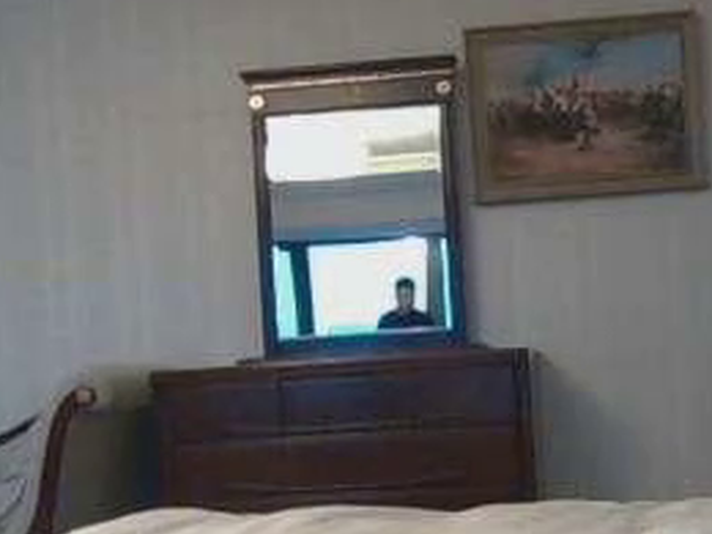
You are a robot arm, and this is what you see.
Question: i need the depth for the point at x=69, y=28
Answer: 3.93 m.

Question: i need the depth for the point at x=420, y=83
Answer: 3.63 m.

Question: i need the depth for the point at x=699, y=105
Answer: 3.46 m.

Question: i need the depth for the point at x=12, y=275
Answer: 3.90 m.

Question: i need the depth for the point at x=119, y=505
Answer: 3.38 m.

